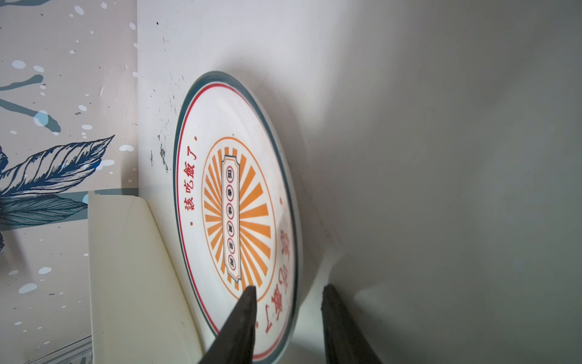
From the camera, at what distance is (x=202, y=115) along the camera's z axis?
0.524 feet

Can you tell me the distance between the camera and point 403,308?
7.2 centimetres

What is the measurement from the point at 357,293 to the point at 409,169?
5.2cm

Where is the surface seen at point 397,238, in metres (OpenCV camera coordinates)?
(0.037, 0.019, 0.071)

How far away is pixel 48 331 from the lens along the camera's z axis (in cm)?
64.2

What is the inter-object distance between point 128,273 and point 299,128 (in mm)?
301

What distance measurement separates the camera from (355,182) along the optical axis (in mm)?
81

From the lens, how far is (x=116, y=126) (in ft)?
1.467

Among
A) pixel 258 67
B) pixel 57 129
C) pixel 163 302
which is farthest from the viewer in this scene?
pixel 57 129

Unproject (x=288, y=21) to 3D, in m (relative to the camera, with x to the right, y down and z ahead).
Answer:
(0.000, -0.070, 0.098)

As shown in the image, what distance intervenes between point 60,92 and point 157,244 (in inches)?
12.79

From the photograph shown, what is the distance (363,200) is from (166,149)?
29.8cm

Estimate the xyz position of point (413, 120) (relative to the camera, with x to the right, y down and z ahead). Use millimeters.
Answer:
(39, -17, 64)

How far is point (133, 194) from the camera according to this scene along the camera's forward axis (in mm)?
550

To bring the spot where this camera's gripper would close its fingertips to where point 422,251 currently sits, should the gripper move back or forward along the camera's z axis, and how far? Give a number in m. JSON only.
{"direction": "back", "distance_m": 0.029}

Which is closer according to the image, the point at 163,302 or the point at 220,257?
the point at 220,257

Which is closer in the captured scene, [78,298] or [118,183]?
[118,183]

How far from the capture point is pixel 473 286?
0.187 feet

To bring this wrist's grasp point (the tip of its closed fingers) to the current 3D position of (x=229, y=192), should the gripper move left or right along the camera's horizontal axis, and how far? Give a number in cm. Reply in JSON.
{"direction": "left", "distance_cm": 4.3}

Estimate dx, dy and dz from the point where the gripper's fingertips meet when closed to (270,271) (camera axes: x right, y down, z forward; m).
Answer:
(-0.010, 0.000, 0.024)

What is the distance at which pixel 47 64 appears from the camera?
347mm

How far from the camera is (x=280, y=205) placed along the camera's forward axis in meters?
0.103

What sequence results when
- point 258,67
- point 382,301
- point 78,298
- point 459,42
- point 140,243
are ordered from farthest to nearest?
point 78,298
point 140,243
point 258,67
point 382,301
point 459,42

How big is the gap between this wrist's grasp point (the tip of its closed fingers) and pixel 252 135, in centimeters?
8.0

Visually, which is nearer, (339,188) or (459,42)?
(459,42)

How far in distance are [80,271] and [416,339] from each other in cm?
86.2

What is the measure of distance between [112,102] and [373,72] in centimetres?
54.0
